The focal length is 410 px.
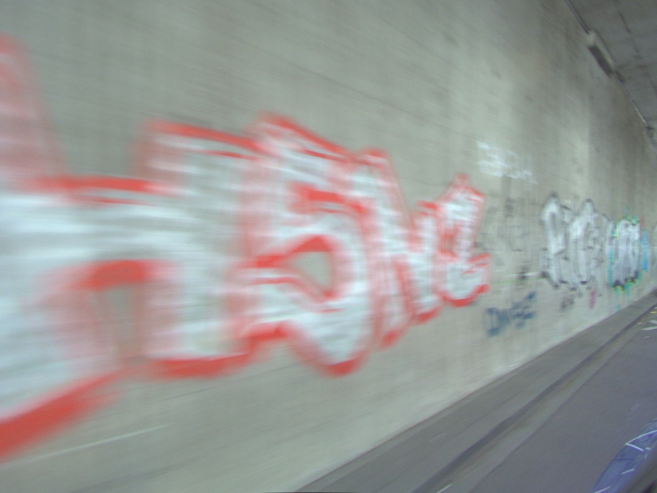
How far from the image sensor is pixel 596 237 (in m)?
7.57

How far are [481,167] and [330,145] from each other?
2137mm

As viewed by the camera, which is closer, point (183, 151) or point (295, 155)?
point (183, 151)

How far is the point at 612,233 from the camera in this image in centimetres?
857

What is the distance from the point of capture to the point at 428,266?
3377mm

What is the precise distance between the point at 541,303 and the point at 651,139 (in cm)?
1063

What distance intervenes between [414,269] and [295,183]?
4.43ft

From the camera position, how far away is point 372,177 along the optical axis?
2822 mm

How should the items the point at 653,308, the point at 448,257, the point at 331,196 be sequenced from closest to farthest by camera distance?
1. the point at 331,196
2. the point at 448,257
3. the point at 653,308

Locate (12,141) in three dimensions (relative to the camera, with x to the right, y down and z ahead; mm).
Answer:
(-1083, -344, 1347)

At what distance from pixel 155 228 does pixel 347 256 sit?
1.27 metres

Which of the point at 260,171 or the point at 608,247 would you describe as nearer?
the point at 260,171

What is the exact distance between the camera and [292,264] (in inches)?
89.2

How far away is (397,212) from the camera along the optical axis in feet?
9.94

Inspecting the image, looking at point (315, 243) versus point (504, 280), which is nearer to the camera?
point (315, 243)

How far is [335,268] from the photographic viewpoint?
255 cm

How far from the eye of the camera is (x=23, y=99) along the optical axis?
1356 mm

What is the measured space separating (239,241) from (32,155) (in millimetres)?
926

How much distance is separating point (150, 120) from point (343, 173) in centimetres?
128

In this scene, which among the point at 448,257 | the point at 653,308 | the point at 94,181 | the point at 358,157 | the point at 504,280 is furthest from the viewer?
the point at 653,308

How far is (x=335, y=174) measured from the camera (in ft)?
8.35

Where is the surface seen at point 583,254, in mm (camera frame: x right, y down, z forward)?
(4215, 120, 6947)

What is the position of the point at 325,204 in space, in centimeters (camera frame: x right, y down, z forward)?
(-2, -25, 249)
